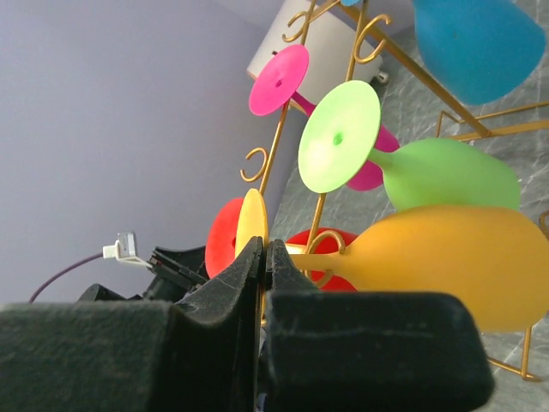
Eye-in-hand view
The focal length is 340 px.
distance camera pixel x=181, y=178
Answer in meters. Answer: 0.829 m
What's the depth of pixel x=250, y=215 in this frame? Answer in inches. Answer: 6.9 in
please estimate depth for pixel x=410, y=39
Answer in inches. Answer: 27.6 in
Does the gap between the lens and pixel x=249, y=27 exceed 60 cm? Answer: Yep
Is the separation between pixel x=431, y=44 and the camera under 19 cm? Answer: Nope
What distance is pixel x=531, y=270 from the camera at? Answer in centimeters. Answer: 17.3 cm
